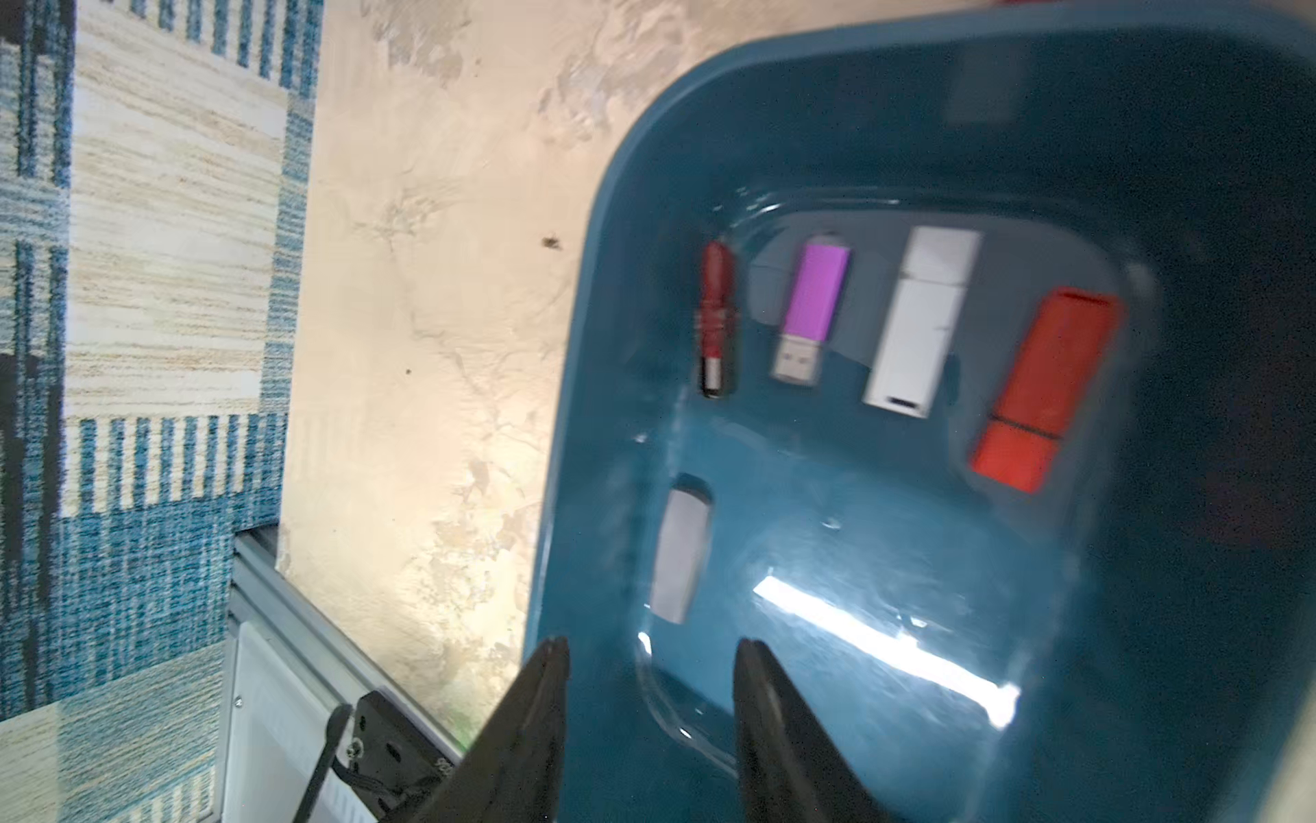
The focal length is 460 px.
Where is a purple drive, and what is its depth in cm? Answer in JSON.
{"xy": [815, 291], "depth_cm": 16.8}
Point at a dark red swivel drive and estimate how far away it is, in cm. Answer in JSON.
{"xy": [715, 317], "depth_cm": 17.9}
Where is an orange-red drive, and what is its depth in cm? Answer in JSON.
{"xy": [1048, 386], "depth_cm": 14.0}
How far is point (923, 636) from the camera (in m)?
0.161
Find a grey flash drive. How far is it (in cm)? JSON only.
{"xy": [681, 549], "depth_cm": 19.8}
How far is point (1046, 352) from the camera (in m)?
0.139
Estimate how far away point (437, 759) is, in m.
0.292
